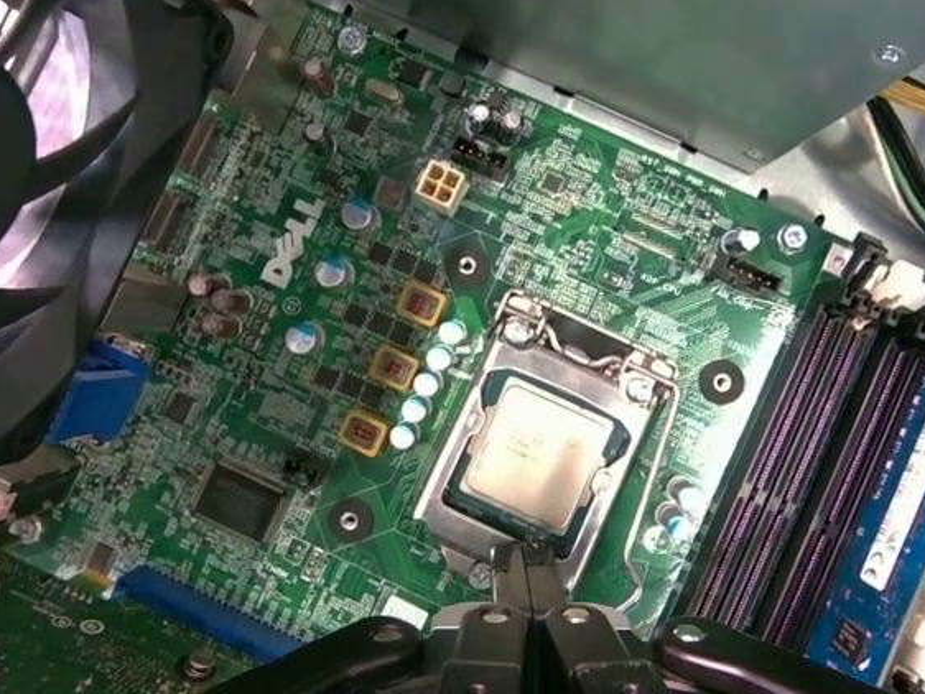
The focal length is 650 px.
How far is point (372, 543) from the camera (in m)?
0.175
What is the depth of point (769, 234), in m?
0.177
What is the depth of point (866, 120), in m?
0.169
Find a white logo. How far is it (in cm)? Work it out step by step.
Pixel: (298, 229)
Edge pixels: (271, 283), (309, 204)
Size in pixels = sqrt((309 - 271)^2 + (283 - 204)^2) = 88 px
True size: about 2.4 cm
Distance from the camera = focal length * true size / size in pixels = 650 * 2.4 / 88 = 17.7 cm
